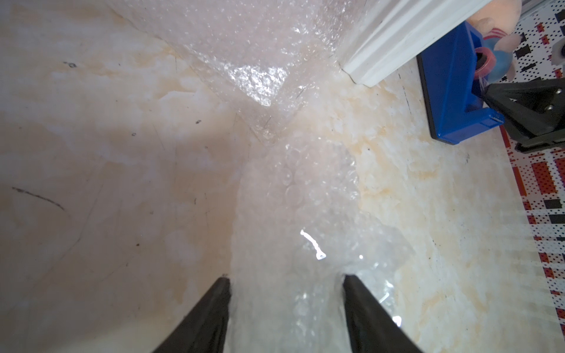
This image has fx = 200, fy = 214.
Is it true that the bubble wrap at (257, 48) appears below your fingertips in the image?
No.
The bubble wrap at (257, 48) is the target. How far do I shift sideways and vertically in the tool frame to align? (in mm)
Go 21 millimeters left and 101 millimeters up.
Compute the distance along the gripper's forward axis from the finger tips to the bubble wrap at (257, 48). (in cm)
Still 11.8 centimeters.
